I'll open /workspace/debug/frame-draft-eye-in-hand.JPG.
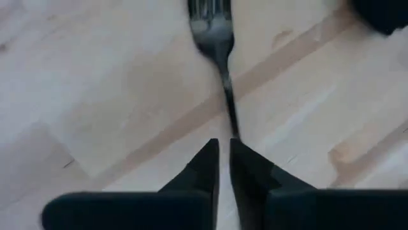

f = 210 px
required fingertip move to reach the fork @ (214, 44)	4 mm to the left, 52 mm up, 37 mm forward
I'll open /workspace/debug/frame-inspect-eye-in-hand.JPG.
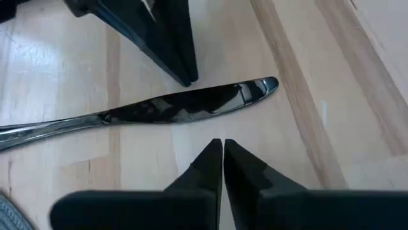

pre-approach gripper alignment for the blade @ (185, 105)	22 mm to the left, 15 mm up
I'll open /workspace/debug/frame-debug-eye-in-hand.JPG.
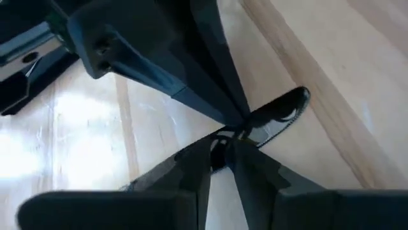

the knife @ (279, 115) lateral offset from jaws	24 mm to the right
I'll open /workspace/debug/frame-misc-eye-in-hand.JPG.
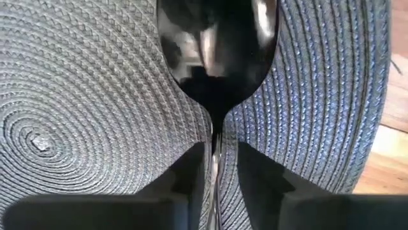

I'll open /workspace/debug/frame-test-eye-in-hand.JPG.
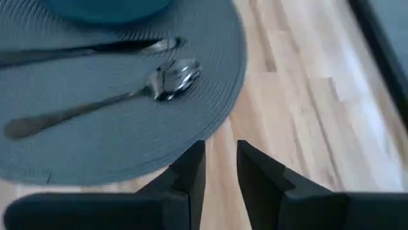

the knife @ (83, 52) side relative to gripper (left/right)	left
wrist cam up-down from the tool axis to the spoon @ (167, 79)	9 mm up
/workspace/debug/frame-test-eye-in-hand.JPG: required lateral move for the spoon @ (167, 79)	left
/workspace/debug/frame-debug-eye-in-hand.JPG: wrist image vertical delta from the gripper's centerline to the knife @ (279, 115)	24 mm up
